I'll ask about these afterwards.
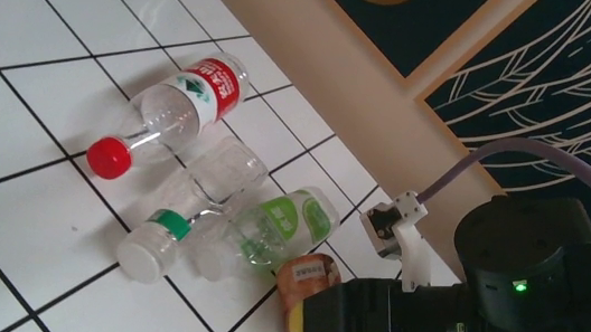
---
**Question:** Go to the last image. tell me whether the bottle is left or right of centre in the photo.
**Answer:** left

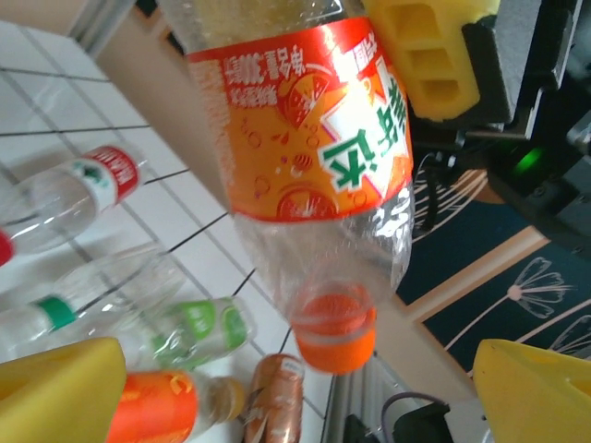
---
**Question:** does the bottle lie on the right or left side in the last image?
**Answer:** left

